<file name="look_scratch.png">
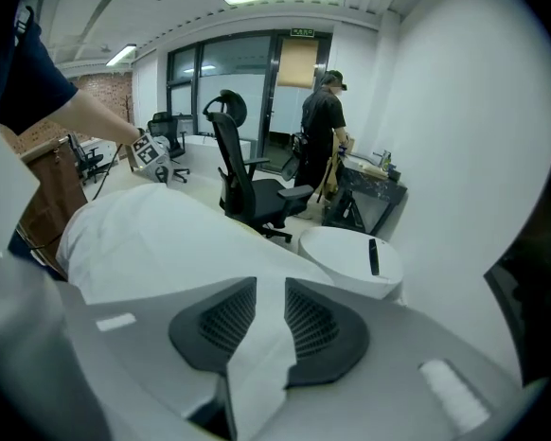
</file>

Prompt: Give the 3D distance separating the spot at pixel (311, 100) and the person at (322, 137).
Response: ~368 millimeters

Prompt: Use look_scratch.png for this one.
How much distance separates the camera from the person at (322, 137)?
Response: ~1137 millimeters

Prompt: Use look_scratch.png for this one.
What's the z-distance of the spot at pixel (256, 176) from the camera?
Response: ~2586 millimeters

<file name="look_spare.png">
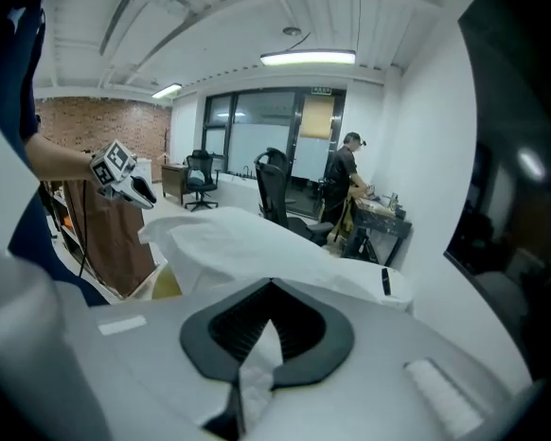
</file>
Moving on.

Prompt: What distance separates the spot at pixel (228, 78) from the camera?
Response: ~2220 millimeters

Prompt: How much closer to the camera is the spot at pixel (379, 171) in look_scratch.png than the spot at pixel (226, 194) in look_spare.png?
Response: 1796 millimeters

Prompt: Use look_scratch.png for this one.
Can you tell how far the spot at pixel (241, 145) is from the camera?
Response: ~2224 millimeters

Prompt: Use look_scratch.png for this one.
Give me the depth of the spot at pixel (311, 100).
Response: ~1031 millimeters

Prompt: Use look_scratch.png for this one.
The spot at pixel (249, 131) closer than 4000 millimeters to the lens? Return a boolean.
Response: true

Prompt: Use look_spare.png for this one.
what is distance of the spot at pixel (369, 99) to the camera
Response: ~1596 millimeters

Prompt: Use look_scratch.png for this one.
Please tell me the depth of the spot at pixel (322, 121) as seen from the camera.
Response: ~1051 millimeters

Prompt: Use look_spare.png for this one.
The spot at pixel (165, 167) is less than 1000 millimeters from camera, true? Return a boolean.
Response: false

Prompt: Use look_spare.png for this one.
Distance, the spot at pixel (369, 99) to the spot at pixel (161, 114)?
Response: ~5212 millimeters

